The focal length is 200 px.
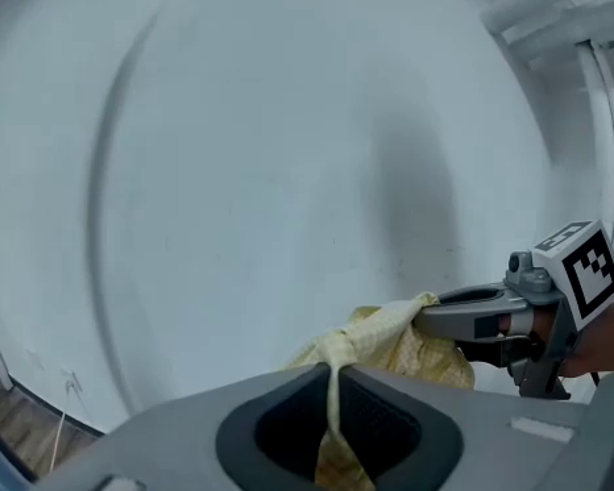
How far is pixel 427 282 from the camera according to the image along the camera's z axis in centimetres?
47.6

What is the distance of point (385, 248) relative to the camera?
1.474 feet

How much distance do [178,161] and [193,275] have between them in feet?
0.80

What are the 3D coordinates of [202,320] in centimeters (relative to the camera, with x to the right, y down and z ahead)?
(-24.7, 16.9, 42.1)

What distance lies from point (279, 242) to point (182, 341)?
34.5 cm

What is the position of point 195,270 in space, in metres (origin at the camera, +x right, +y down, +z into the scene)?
(-0.242, 0.050, 0.408)

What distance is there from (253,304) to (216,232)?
6.91 inches

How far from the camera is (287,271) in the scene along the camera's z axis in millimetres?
430

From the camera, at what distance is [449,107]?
0.42m

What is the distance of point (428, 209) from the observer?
44.9cm

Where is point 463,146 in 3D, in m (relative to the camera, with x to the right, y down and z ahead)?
(0.424, -0.291, 0.437)

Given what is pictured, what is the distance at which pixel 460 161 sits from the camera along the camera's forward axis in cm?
44.1

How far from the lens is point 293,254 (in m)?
0.43

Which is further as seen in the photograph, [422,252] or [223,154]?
[422,252]

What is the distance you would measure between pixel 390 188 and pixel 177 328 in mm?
602

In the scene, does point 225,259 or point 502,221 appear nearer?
point 225,259

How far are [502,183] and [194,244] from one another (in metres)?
0.89

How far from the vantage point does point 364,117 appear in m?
0.41

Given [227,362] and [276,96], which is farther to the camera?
[227,362]

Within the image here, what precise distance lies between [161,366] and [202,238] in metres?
0.37

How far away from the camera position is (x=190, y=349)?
0.42 meters
